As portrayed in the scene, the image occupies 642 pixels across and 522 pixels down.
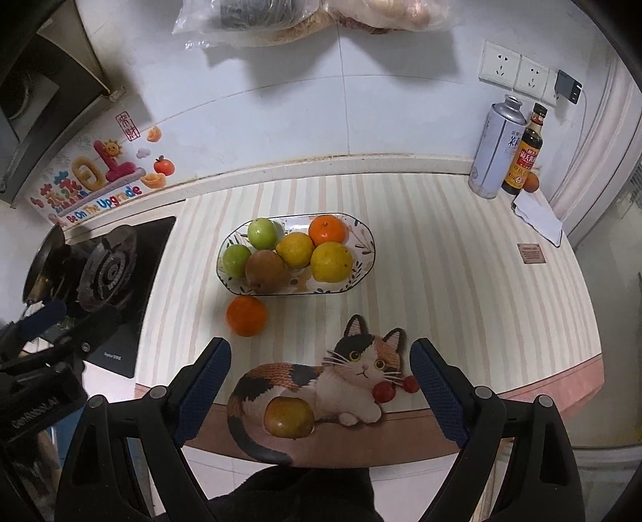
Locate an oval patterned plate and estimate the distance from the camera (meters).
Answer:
(367, 257), 0.398 meters

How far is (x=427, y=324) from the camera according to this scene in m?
0.353

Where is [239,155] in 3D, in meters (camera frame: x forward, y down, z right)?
(0.487, -0.261, -0.177)

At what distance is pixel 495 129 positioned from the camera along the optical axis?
0.319m

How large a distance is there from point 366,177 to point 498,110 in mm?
330

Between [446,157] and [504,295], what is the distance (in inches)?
13.00

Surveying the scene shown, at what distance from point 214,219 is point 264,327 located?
0.949 ft

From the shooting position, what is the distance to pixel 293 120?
418 mm

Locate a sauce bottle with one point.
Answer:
(524, 153)

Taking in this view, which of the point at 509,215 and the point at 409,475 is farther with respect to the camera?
the point at 409,475

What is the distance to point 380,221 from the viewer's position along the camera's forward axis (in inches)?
17.90

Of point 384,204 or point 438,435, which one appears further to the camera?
point 384,204

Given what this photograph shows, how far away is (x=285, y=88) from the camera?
354 millimetres

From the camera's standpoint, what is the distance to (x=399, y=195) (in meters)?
0.481

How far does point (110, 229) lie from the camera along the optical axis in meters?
0.596

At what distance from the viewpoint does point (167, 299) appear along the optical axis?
434mm

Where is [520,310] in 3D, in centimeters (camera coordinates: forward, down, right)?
(33.1, 6.6, 35.8)

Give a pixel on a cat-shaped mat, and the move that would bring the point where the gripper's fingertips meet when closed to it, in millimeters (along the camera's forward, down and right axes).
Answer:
(321,382), offset (206, 120, 2)

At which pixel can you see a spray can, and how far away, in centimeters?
[497,148], 34.3 centimeters

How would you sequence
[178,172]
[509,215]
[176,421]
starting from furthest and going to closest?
[178,172]
[509,215]
[176,421]

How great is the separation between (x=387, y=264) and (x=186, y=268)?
0.392m

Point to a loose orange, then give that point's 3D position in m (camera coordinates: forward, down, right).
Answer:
(246,316), at (0.347, 0.062, -0.106)

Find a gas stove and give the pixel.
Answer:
[100, 272]
